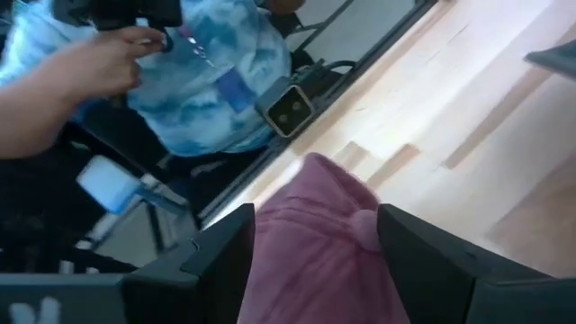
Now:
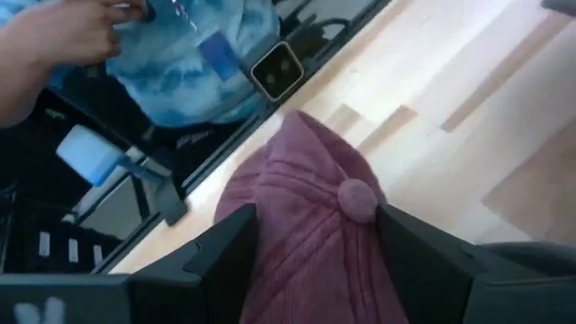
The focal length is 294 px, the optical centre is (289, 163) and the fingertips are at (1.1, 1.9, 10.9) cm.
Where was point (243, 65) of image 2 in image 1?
[259, 107]
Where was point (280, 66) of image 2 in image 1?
[292, 106]
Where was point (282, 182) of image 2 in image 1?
[298, 217]
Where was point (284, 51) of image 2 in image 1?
[296, 94]
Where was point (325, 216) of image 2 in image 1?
[338, 247]
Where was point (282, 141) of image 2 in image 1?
[298, 180]
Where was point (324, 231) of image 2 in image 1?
[337, 261]
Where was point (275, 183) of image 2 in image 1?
[292, 218]
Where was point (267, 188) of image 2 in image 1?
[284, 222]
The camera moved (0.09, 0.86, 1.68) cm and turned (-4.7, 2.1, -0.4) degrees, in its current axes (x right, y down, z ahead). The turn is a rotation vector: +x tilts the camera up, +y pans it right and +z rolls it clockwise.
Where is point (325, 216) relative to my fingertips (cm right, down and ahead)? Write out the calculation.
Same point in image 1: (338, 247)
Lens distortion: small
With the camera's turn undone = (338, 247) rotated by (4.7, -2.1, 0.4) degrees = (326, 221)
Disparity in y = 221 - 216 = 5 px, too small to triangulate
Depth ≈ 9.9 cm
Right of the camera = (x - centre x) * depth / focal length = (325 - 289) * 9.9 / 294 = 1.2 cm
Down from the camera = (y - centre y) * depth / focal length = (216 - 163) * 9.9 / 294 = 1.8 cm
From the fingertips = (right, down, depth) - fingertips = (1.2, 1.8, 9.9) - (1.1, 1.9, 10.9) = (0.1, -0.1, -1.0) cm
If I closed now, would that point be between the fingertips? yes
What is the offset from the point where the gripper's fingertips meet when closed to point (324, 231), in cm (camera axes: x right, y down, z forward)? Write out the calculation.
Same point in image 1: (337, 261)
Lens distortion: small
With the camera's turn undone = (337, 261) rotated by (4.7, -2.1, 0.4) degrees = (324, 235)
Disparity in y = 235 - 231 = 4 px, too small to triangulate
Depth ≈ 9.7 cm
Right of the camera = (x - centre x) * depth / focal length = (324 - 289) * 9.7 / 294 = 1.2 cm
Down from the camera = (y - centre y) * depth / focal length = (231 - 163) * 9.7 / 294 = 2.2 cm
From the fingertips = (right, down, depth) - fingertips = (1.2, 2.2, 9.7) - (1.1, 1.9, 10.9) = (0.1, 0.3, -1.2) cm
If I closed now, would that point be between the fingertips? yes
